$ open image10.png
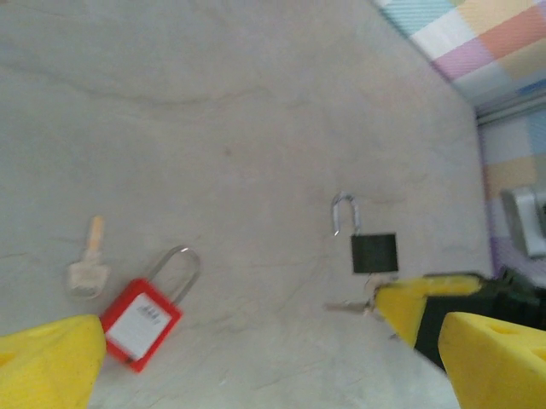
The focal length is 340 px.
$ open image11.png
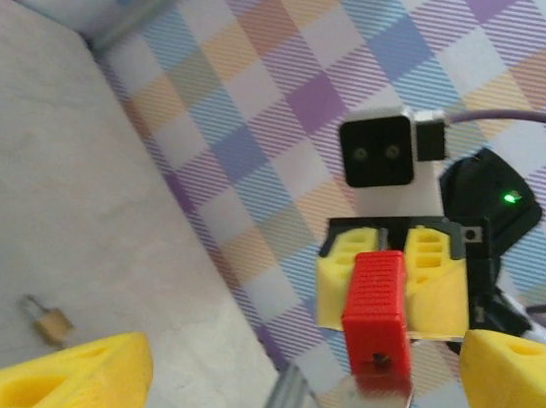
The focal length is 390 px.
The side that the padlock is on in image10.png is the left.
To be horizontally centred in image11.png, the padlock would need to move right.
